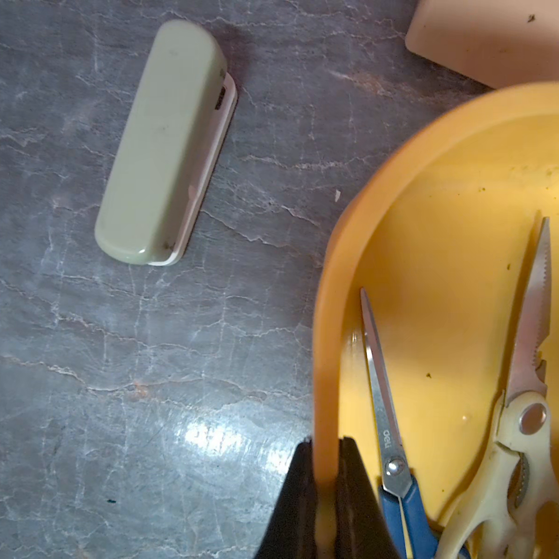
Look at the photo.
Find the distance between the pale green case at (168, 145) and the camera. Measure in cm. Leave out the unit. 13.9
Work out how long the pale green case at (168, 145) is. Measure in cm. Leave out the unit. 10.2
